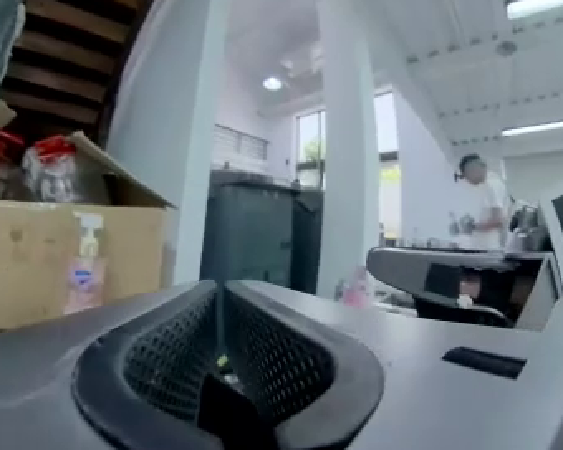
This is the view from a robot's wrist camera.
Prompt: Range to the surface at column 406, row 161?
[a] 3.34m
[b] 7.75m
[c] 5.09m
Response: [c] 5.09m

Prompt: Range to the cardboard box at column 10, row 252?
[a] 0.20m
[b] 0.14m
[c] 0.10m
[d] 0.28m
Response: [d] 0.28m

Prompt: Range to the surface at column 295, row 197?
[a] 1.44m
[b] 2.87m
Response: [a] 1.44m

